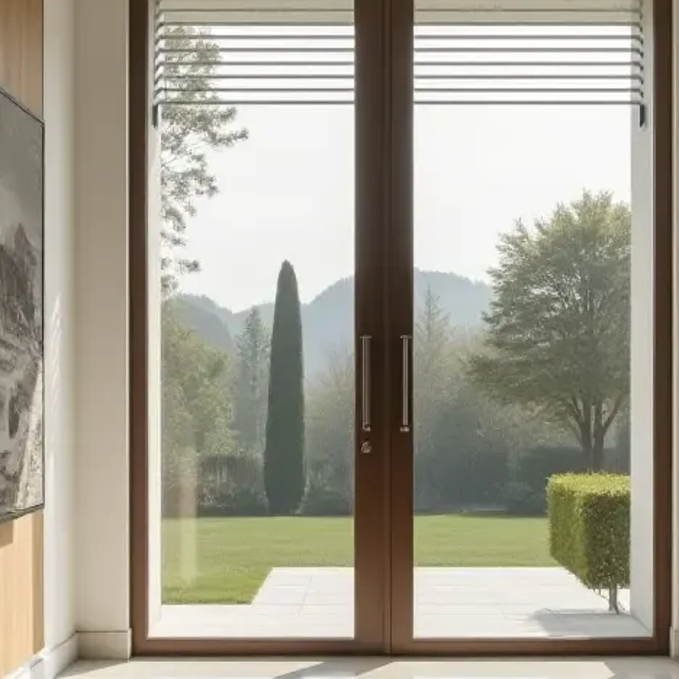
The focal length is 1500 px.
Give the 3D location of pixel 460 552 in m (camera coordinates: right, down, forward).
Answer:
(0.53, 0.92, 6.50)

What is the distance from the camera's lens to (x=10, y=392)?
16.8ft

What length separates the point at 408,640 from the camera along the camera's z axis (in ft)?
21.2

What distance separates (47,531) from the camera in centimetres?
586

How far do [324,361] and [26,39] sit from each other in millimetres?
1872

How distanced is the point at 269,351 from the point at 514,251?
1.16 meters

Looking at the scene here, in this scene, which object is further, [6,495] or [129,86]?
[129,86]

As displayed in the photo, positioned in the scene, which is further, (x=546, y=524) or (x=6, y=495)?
(x=546, y=524)

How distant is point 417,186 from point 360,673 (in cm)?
210

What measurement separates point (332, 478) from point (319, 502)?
4.8 inches

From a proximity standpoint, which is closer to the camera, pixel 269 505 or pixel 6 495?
pixel 6 495

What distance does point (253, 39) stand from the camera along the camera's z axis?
21.7 feet

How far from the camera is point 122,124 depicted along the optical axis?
21.4 feet

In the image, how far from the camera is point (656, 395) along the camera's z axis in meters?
6.46

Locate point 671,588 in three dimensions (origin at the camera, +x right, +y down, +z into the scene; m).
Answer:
(1.43, 1.08, 6.44)

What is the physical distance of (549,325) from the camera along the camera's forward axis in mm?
6580

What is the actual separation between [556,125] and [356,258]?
3.48ft

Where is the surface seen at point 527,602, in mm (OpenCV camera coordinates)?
(816, 1143, 6483)

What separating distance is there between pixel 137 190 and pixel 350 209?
0.93 metres

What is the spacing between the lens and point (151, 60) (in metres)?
6.64

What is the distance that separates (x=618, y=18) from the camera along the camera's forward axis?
6.61 m
